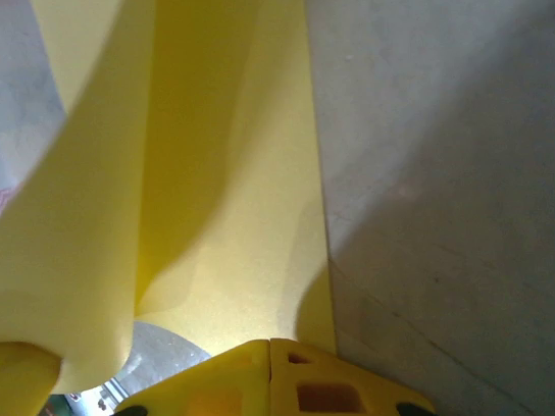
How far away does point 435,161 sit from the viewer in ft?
0.165

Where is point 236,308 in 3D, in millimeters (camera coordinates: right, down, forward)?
(-11, 26, 103)

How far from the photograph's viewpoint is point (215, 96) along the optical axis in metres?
0.074

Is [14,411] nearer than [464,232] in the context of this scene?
No

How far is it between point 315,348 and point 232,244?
1.15 inches

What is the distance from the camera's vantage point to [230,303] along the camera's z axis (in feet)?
0.342

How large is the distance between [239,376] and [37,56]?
0.128 m

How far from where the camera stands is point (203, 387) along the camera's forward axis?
0.231 ft

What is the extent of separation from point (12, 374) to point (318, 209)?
0.222 feet

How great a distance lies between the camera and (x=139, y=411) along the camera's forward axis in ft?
0.201

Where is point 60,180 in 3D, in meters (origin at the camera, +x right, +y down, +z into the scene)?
(-0.038, -0.005, 0.069)

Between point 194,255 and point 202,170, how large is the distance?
0.030 meters

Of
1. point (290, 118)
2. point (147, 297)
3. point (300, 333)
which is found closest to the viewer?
point (290, 118)

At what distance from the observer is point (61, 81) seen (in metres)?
0.127

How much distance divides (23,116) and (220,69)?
14.8cm

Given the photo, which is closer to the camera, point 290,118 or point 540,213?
point 540,213

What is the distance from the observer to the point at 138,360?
20.3 cm

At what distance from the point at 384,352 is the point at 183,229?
5.9 cm

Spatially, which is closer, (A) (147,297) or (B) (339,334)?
(B) (339,334)

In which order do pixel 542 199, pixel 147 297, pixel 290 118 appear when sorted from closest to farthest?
pixel 542 199 < pixel 290 118 < pixel 147 297

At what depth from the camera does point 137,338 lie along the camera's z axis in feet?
0.613

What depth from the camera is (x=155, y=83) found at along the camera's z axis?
0.284 ft

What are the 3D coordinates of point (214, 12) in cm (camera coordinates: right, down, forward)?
(-1.0, -3.3, 6.7)
